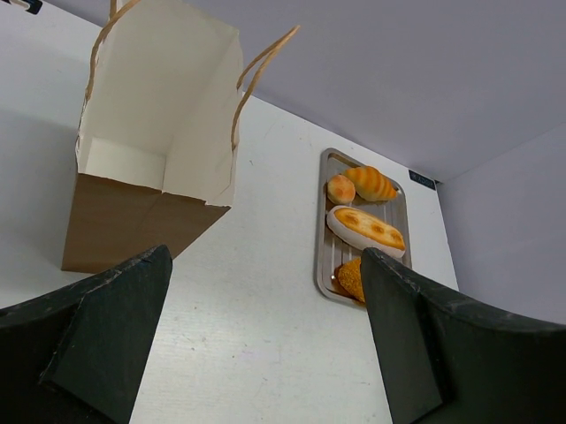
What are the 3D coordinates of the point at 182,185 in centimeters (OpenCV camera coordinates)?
(-11.5, -3.6, 42.6)

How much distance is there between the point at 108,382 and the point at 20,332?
0.042 metres

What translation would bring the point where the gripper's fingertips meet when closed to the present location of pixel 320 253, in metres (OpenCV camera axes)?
(0.089, 0.056, 0.507)

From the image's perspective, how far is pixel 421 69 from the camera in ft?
2.211

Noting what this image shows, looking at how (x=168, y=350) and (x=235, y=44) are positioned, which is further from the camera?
(x=168, y=350)

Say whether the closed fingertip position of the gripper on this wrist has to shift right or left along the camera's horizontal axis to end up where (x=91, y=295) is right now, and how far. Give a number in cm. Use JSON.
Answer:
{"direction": "left", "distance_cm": 4.3}

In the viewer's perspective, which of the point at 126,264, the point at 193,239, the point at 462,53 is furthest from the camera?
the point at 462,53

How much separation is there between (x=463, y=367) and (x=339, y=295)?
1.948 ft

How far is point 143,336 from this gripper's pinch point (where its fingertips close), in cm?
5.6

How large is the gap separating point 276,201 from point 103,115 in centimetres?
32.1

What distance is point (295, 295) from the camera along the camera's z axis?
1.963ft

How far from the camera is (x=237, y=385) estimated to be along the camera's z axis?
48.8cm

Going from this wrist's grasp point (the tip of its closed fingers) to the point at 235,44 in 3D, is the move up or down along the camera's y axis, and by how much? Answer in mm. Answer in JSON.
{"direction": "up", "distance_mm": 194}

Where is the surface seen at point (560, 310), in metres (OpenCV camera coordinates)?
(0.588, 0.197, 0.711)

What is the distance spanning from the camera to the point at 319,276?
0.633 metres

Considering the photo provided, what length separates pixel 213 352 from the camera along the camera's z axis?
0.489 metres

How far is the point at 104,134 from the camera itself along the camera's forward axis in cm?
50.3

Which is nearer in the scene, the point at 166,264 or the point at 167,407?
the point at 166,264

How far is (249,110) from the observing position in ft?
2.334

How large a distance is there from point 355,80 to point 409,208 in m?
0.355

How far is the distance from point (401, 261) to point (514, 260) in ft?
0.913

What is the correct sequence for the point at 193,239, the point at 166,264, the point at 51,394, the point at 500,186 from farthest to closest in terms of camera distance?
1. the point at 500,186
2. the point at 193,239
3. the point at 166,264
4. the point at 51,394

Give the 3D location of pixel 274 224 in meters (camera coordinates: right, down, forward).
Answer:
(-0.003, 0.017, 0.633)

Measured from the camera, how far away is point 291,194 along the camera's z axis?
0.683 m

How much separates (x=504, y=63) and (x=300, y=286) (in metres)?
0.574

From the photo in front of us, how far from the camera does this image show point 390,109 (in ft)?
2.517

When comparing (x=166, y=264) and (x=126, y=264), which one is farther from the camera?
(x=166, y=264)
